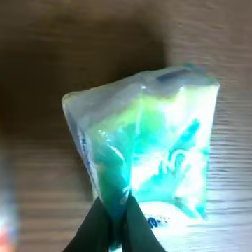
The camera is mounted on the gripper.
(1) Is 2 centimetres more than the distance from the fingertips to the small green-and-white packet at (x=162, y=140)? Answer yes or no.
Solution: no
